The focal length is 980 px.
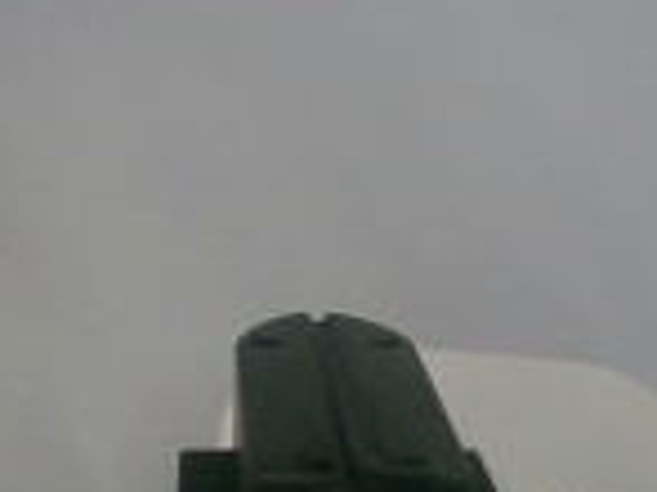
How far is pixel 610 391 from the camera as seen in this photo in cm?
14.1

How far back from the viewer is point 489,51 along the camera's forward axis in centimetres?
22.5

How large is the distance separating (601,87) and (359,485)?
166mm

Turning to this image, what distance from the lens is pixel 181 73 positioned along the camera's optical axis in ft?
0.71

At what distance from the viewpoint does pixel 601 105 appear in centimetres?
21.7

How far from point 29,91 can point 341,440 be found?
0.16 metres

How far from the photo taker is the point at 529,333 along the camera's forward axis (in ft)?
0.61

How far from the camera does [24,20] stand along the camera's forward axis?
22.4cm

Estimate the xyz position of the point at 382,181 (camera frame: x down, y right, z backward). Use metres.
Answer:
(-0.013, 0.010, -0.203)

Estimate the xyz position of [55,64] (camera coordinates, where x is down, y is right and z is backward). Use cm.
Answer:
(-4.1, -6.1, -21.7)

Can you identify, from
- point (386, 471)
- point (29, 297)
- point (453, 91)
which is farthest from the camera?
point (453, 91)

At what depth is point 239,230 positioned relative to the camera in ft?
0.64

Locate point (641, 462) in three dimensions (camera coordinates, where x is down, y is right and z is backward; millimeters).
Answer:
(30, 42, -135)

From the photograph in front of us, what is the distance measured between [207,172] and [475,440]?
0.09 m

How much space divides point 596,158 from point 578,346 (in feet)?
0.15

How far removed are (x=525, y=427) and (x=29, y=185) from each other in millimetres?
114

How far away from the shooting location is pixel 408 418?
8.1cm

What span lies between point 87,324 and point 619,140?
0.12 m

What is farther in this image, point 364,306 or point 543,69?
point 543,69

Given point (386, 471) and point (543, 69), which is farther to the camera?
point (543, 69)

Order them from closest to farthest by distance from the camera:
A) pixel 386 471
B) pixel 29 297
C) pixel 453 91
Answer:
pixel 386 471, pixel 29 297, pixel 453 91

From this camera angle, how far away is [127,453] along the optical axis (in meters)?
0.17
